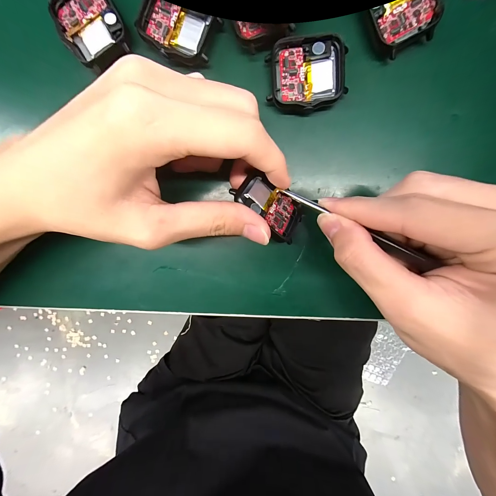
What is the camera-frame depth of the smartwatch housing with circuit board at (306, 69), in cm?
13.9
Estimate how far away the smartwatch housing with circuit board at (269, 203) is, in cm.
13.9
